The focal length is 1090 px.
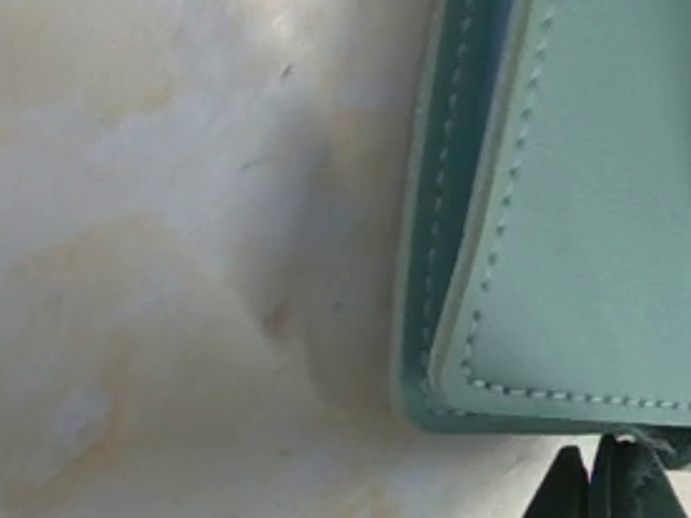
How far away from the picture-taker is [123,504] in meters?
0.129

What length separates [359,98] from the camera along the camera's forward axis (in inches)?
5.02

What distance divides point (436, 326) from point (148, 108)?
3.7 centimetres

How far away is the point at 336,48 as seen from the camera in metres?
0.125

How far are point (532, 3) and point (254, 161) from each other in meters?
0.035

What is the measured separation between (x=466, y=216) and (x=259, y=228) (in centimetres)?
2.3

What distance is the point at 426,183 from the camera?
0.126 metres

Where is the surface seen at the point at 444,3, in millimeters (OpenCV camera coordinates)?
(12, -29, 125)

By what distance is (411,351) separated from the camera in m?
0.130

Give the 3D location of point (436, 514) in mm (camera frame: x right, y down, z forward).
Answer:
(13, 35, 149)

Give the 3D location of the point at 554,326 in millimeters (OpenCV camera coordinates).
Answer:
(23, 7, 117)

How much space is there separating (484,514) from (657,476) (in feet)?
0.116

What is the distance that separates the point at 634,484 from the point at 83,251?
0.211 ft

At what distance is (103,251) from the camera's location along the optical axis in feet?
0.394

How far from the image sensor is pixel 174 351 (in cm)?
12.7

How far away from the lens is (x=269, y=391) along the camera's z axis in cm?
13.3

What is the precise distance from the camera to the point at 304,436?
0.448 ft
